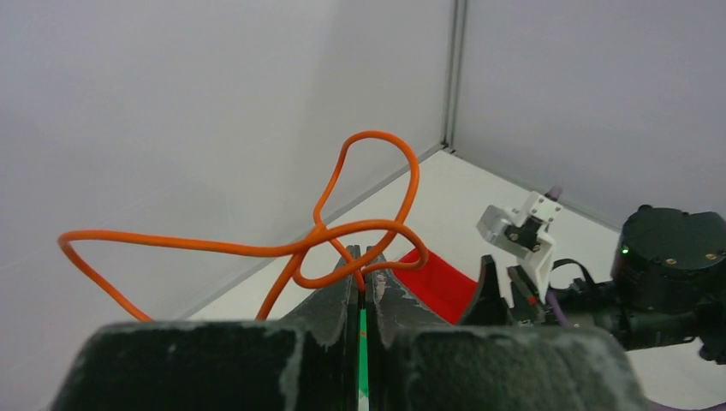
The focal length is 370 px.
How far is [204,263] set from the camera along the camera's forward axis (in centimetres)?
65.9

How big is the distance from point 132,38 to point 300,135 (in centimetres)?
30.0

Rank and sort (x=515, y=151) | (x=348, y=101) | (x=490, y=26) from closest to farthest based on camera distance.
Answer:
(x=348, y=101) < (x=490, y=26) < (x=515, y=151)

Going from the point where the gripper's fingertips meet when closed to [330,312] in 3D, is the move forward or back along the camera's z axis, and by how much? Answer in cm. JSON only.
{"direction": "back", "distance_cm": 6.8}

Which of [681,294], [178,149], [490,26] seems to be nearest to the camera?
[681,294]

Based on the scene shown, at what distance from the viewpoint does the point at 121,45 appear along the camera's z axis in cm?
43.4

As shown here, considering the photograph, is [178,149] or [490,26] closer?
[178,149]

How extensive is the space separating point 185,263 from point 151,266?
55 millimetres

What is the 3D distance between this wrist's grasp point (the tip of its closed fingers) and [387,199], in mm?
720

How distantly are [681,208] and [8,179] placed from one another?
3.479ft

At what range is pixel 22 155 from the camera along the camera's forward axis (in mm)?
414

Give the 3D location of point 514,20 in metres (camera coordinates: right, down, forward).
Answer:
(0.300, -0.384, 0.759)

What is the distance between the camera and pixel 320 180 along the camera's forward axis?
2.543 feet

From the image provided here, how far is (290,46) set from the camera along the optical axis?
0.59 m

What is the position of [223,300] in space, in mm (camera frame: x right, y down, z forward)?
(-269, 175, 684)

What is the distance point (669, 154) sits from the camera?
0.68 meters

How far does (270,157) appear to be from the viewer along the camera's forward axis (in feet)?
2.16

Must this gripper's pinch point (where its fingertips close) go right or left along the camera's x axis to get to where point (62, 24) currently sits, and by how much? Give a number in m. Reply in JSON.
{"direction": "left", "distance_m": 0.325}

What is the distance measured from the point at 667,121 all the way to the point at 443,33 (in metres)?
0.47

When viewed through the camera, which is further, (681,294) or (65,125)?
(65,125)

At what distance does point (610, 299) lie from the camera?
0.947 feet

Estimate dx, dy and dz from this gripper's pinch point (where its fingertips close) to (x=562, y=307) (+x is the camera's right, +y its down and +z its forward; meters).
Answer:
(0.157, 0.062, 0.144)

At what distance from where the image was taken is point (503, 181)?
34.76 inches

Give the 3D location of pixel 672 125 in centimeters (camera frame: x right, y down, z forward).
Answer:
(54.4, -14.5, 65.5)

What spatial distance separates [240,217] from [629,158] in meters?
0.77

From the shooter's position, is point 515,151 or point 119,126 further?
point 515,151

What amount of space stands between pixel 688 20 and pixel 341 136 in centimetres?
60.5
